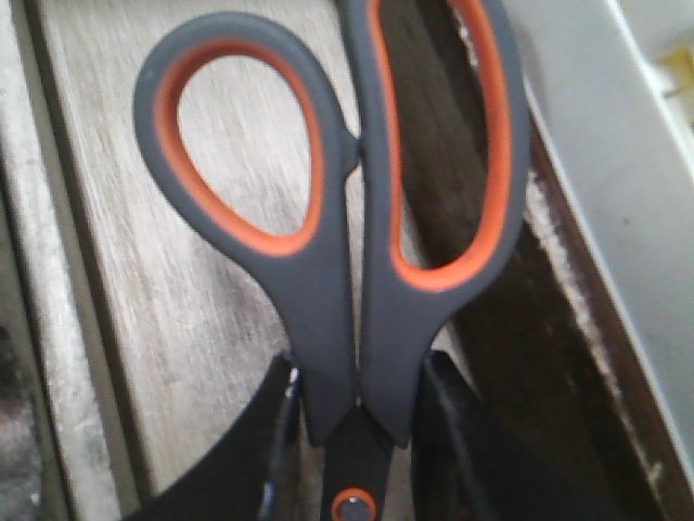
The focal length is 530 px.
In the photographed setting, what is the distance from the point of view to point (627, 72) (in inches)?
3.85

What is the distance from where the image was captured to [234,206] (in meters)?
0.182

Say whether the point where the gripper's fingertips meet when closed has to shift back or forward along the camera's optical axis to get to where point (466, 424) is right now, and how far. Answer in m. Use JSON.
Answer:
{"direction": "back", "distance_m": 0.034}

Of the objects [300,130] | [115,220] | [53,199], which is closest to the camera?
[53,199]

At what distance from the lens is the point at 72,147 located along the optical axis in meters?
0.176

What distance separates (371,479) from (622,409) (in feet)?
0.181

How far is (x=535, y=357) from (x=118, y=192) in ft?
0.448

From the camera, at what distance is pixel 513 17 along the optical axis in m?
0.120

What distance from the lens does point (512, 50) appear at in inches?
4.07

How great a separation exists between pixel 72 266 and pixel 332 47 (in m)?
0.132

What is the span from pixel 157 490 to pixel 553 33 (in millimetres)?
156

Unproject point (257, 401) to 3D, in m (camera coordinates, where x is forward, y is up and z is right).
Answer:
(0.092, -0.026, -0.016)

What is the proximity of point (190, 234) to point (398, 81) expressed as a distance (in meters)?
0.083

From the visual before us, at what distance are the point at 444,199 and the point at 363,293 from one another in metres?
0.066

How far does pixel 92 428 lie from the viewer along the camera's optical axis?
0.122 meters

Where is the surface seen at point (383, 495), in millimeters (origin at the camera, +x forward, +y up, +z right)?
(117, -54, 7)

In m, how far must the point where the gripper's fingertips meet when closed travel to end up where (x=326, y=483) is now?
0.022

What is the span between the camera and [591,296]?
0.363 ft

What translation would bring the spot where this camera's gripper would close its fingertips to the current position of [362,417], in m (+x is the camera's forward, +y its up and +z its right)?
(0.004, -0.006, 0.002)

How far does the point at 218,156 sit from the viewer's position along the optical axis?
18.6cm

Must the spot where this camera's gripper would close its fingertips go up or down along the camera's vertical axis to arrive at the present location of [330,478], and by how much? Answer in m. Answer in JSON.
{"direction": "down", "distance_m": 0.020}

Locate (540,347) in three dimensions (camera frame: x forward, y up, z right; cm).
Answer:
(12.6, -2.3, 4.5)

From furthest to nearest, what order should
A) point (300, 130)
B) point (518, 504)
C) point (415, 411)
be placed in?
1. point (300, 130)
2. point (415, 411)
3. point (518, 504)

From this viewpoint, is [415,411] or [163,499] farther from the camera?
[415,411]

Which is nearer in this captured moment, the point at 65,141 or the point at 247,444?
the point at 247,444

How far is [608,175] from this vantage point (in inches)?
4.16
